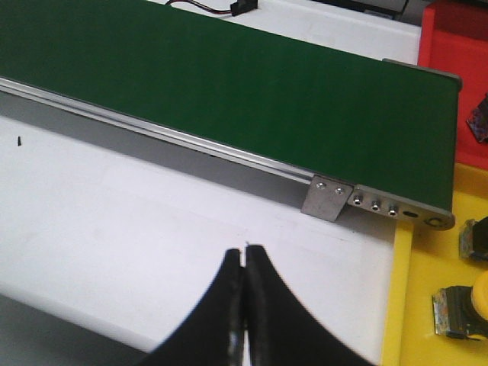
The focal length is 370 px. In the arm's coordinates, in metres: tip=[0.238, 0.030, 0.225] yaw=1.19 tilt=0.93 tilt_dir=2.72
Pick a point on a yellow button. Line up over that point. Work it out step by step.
Yellow button: at (480, 287)
Where the gripper would land: (238, 364)
Error right in the picture ≈ 0.164 m
Error up in the picture ≈ 0.037 m
Picture right, in the arm's axes = (cos(yaw), sin(yaw)) = (cos(1.19), sin(1.19)) = (0.372, 0.928)
Picture up, in the arm's axes = (-sin(yaw), cos(yaw)) = (-0.928, 0.372)
Move = error right × picture right + error up × picture up = 0.164 × (0.372, 0.928) + 0.037 × (-0.928, 0.372) = (0.027, 0.166) m
Goal = tip + move = (0.238, 0.030) + (0.027, 0.166) = (0.265, 0.196) m
Length of the move = √(0.027² + 0.166²) = 0.168 m
Lined up before the move (within 0.02 m)? 0.168 ≥ 0.02, so no
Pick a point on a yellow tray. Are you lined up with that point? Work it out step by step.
Yellow tray: at (428, 264)
Where the gripper would land: (238, 364)
Error right in the picture ≈ 0.172 m
Error up in the picture ≈ 0.079 m
Picture right, in the arm's axes = (cos(yaw), sin(yaw)) = (cos(1.19), sin(1.19)) = (0.372, 0.928)
Picture up, in the arm's axes = (-sin(yaw), cos(yaw)) = (-0.928, 0.372)
Move = error right × picture right + error up × picture up = 0.172 × (0.372, 0.928) + 0.079 × (-0.928, 0.372) = (-0.009, 0.189) m
Goal = tip + move = (0.238, 0.030) + (-0.009, 0.189) = (0.229, 0.219) m
Length of the move = √((-0.009)² + 0.189²) = 0.189 m
Lined up (within 0.02 m)? 0.189 ≥ 0.02, so no
